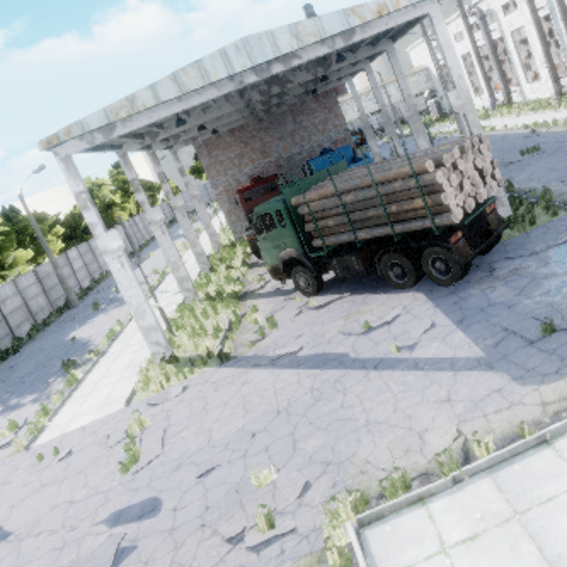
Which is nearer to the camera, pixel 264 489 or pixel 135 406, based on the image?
pixel 264 489

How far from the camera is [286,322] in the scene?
1821 centimetres

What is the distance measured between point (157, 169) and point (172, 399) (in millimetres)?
17782

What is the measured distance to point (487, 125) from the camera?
45.2 m

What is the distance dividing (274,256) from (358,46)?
9.87 meters

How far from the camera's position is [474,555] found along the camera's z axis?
688cm

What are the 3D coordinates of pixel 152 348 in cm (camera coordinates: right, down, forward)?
(-433, 204, 1955)

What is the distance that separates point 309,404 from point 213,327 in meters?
9.55

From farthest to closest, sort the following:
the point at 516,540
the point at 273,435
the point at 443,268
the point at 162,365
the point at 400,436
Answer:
the point at 162,365, the point at 443,268, the point at 273,435, the point at 400,436, the point at 516,540

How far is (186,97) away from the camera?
17467mm

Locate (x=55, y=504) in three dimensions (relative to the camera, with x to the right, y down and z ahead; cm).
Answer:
(-491, 473, 1341)

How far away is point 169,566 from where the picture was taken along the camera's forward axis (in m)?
9.52

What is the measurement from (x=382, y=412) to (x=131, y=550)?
4915 millimetres

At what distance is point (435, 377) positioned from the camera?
36.1ft

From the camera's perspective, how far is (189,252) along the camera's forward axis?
4545 cm

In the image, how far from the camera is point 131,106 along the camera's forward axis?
17.1 m

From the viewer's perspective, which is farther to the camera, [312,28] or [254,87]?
[254,87]

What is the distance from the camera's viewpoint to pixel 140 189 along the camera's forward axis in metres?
25.1

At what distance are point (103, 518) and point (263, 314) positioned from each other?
9523 millimetres

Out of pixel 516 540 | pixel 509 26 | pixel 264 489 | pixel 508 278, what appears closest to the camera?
pixel 516 540

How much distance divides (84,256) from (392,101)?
45.9 metres

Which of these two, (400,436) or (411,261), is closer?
(400,436)

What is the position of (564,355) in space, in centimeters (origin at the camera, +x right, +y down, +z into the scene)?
(513, 127, 964)
